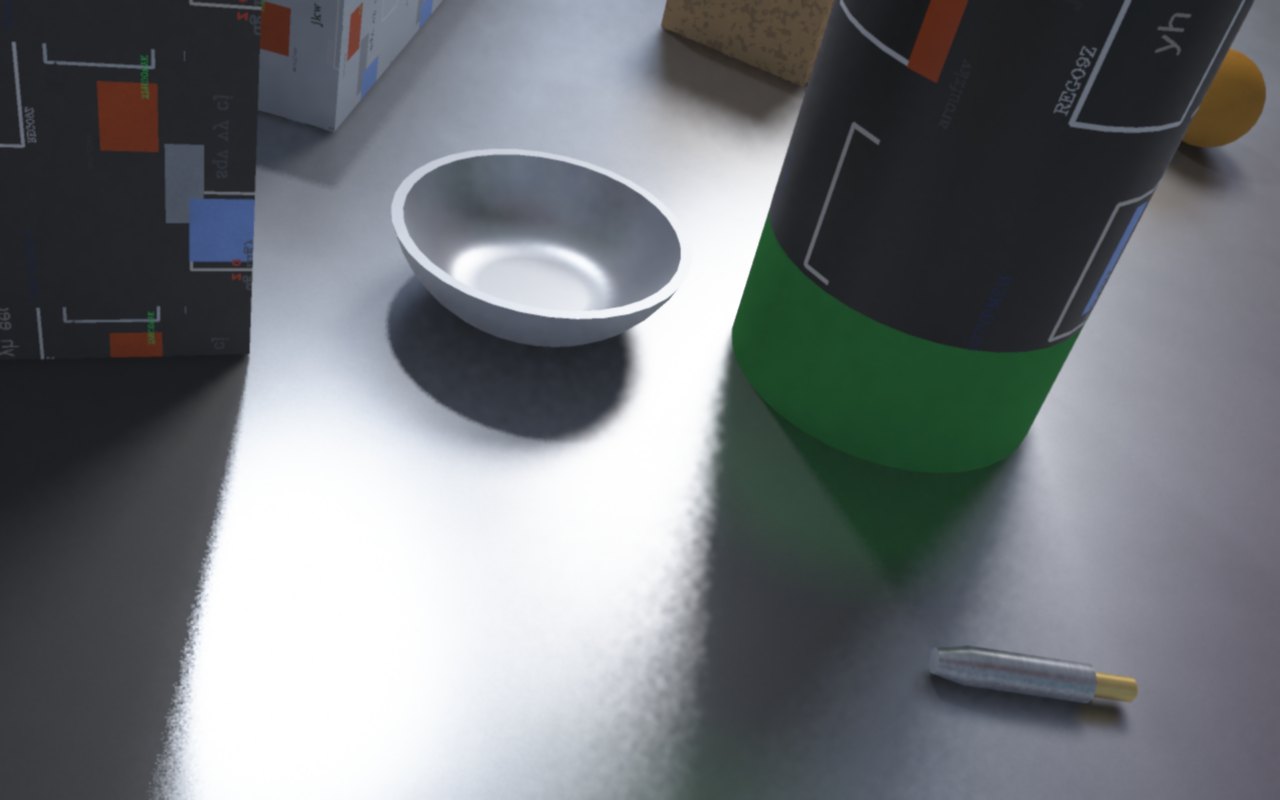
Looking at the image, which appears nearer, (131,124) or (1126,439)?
(131,124)

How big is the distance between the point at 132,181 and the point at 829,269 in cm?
15.9

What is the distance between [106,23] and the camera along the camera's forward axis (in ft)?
0.84

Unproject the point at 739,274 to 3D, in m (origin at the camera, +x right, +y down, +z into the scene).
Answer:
(0.030, -0.038, 0.395)

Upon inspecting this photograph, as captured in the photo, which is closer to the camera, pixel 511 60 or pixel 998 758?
pixel 998 758

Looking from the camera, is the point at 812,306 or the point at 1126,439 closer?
the point at 812,306

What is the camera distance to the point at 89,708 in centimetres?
23.6

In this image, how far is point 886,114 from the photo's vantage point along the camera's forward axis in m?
0.29

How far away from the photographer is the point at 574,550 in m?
0.29

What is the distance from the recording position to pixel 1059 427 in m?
0.37

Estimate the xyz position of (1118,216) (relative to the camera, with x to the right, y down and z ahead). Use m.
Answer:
(0.109, -0.042, 0.301)

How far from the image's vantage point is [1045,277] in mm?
304

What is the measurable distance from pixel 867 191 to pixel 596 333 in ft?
0.24

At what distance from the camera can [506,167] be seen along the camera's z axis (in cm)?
37.3

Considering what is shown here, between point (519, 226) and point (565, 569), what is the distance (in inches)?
4.94

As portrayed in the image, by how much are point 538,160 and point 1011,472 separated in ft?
0.51

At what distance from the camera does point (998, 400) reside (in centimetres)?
32.9
